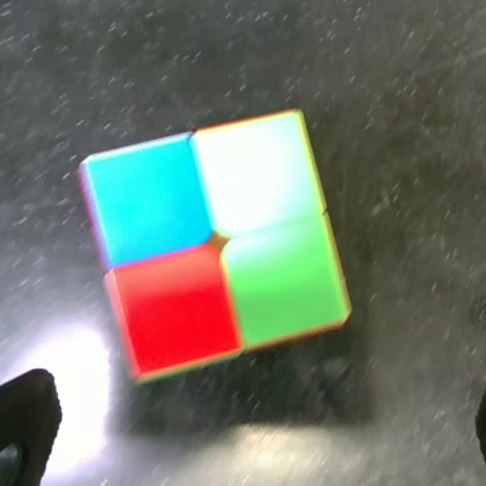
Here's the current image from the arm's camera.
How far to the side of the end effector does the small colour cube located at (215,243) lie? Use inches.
0.5 inches to the left
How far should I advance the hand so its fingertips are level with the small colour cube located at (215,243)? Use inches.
0.6 inches
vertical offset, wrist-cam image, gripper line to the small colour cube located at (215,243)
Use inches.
1.1 inches up
